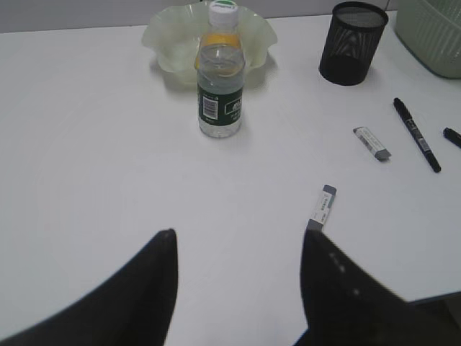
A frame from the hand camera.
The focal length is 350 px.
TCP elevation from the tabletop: 0.237 metres
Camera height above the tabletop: 0.351 metres
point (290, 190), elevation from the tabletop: 0.000 metres
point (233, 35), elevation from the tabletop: 0.138 metres
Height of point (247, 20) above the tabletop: 0.041 metres
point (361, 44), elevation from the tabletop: 0.074 metres
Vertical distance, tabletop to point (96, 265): 0.000 metres
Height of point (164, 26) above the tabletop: 0.042 metres
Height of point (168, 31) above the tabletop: 0.033 metres
